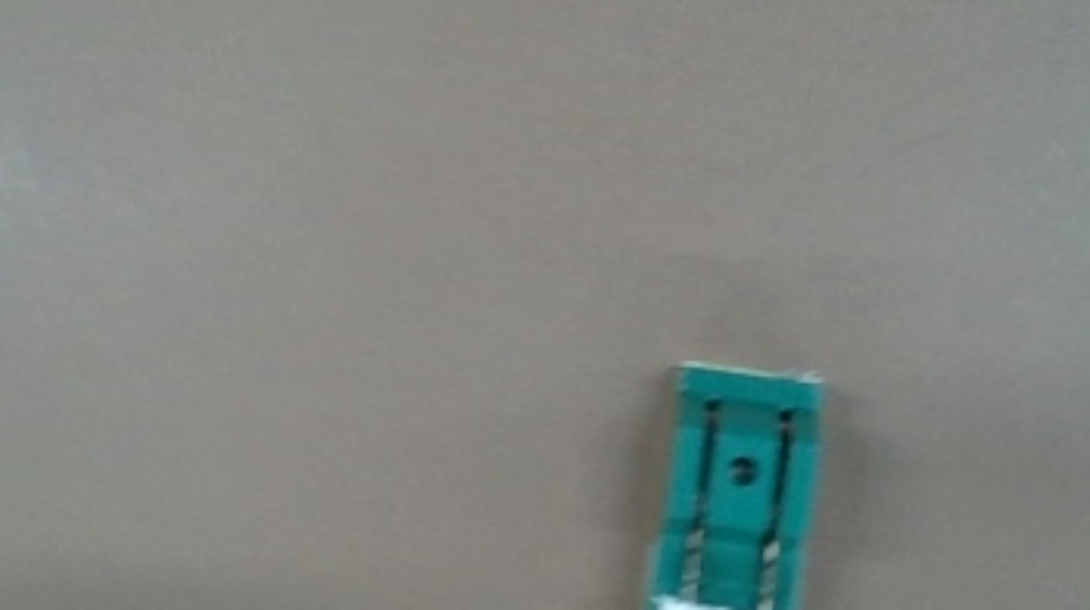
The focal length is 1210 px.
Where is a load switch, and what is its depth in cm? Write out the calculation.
Location: (733, 558)
Edge pixels: (653, 554), (801, 577)
Span in pixels = √((801 - 653)² + (577 - 554)²) = 150 px
Real span ≈ 4.4 cm
Depth = focal length · real span / span in pixels = 1210 · 4.4 / 150 = 35.5 cm
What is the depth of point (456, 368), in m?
0.415
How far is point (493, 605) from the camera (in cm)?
41.0
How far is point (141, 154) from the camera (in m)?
0.434
